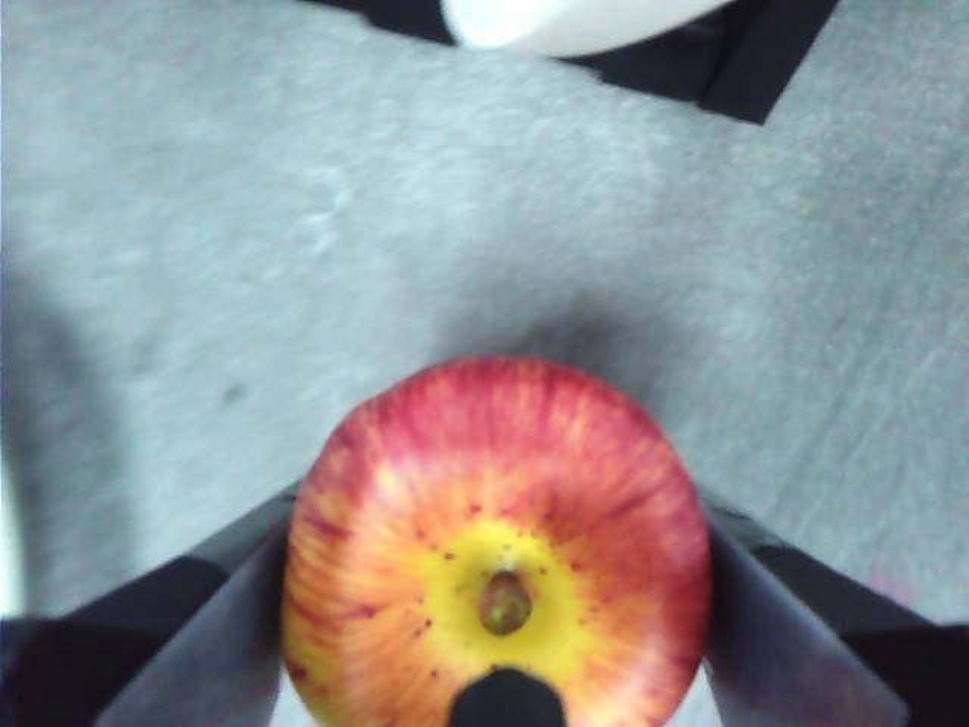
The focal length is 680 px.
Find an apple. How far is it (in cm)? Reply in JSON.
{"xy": [500, 514], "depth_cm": 9.5}
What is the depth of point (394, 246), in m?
0.173
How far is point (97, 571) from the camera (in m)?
0.169
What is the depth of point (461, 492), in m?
0.094
